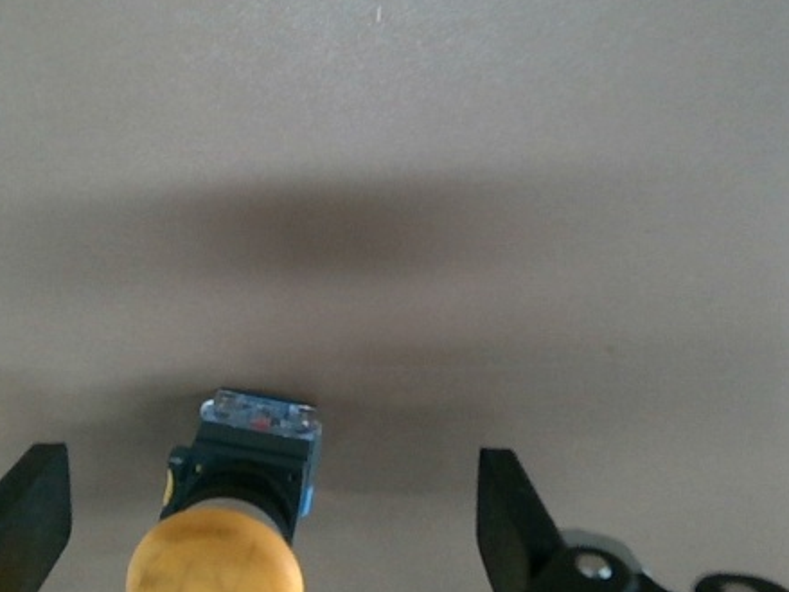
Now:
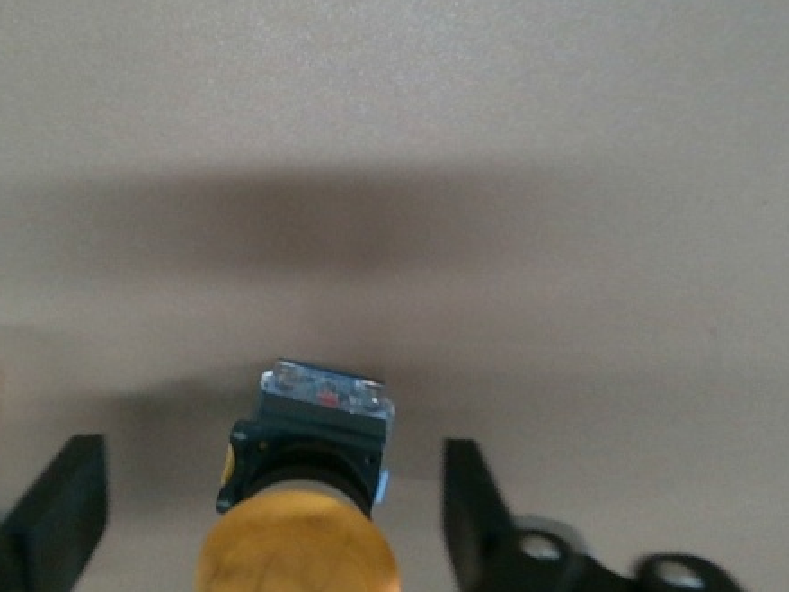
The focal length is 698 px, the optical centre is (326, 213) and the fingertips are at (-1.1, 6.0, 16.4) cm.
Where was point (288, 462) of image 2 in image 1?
[215, 482]
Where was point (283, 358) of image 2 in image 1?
[225, 387]
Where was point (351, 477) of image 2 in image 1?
[270, 494]
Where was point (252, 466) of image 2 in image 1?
[187, 487]
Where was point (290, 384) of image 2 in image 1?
[227, 411]
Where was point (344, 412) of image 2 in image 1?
[273, 436]
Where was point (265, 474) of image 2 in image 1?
[195, 493]
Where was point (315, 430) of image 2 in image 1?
[245, 453]
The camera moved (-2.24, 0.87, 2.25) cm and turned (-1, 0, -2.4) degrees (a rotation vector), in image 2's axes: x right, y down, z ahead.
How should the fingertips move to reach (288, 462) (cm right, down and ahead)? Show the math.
Same point in image 1: (215, 482)
Lens distortion: small
With the camera's turn undone = (215, 482) rotated by (1, 0, 2.4) degrees = (205, 463)
Shift in x = 205 - 288 = -83 px
Pixels from centre = 205 - 326 = -121 px
Depth = (focal length * move right - pixels from centre * move ahead) / shift = (698 * (-2.24) - (-121) * 2.25) / (-83) = (-1563.52 - (-272.25)) / (-83) = -1291.27 / (-83) = 15.6 cm
Right of the camera = (x - centre x) * depth / focal length = (288 - 326) * 15.6 / 698 = -0.8 cm
Down from the camera = (y - centre y) * depth / focal length = (462 - 213) * 15.6 / 698 = 5.6 cm
From the fingertips = (right, down, depth) - fingertips = (-0.8, 5.6, 15.6) - (-1.1, 6.0, 16.4) = (0.3, -0.4, -0.8) cm
Between the fingers? yes
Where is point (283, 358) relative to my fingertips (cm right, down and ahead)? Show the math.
Same point in image 1: (225, 387)
Lens distortion: small
With the camera's turn undone = (225, 387) rotated by (1, 0, 2.4) degrees = (219, 370)
Shift in x = 219 - 283 = -64 px
Pixels from centre = 219 - 326 = -107 px
Depth = (focal length * move right - pixels from centre * move ahead) / shift = (698 * (-2.24) - (-107) * 2.25) / (-64) = (-1563.52 - (-240.75)) / (-64) = -1322.77 / (-64) = 20.7 cm
Right of the camera = (x - centre x) * depth / focal length = (283 - 326) * 20.7 / 698 = -1.3 cm
Down from the camera = (y - centre y) * depth / focal length = (358 - 213) * 20.7 / 698 = 4.3 cm
From the fingertips = (right, down, depth) - fingertips = (-1.3, 4.3, 20.7) - (-1.1, 6.0, 16.4) = (-0.2, -1.7, 4.3) cm
Between the fingers? no
